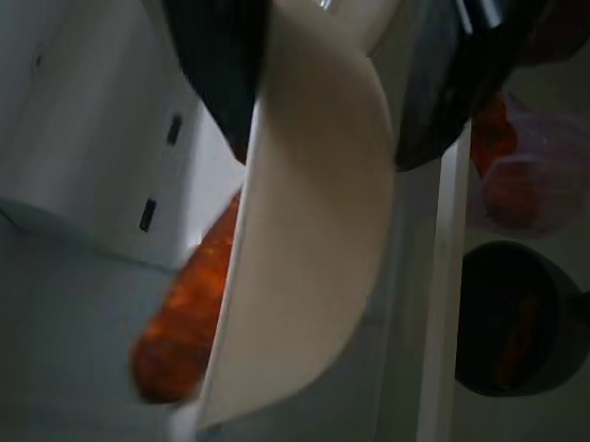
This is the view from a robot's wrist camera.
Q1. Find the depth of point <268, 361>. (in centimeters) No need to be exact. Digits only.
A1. 9

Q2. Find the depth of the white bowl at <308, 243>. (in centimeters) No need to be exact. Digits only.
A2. 8

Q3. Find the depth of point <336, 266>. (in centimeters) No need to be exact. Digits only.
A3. 9

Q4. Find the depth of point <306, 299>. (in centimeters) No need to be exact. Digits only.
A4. 9

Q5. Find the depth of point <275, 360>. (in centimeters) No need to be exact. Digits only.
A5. 9

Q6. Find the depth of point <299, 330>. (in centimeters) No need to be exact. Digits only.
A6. 9

